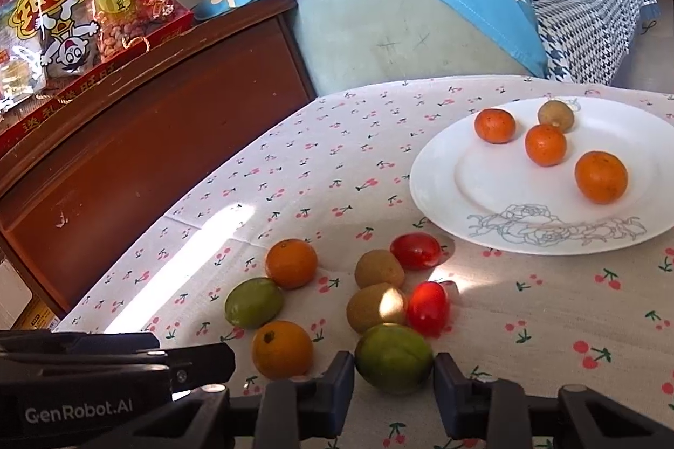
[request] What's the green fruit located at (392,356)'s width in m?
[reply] ~0.028 m.
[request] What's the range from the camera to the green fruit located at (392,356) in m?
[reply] ~0.141 m.
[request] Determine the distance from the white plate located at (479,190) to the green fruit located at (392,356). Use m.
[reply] ~0.156 m.
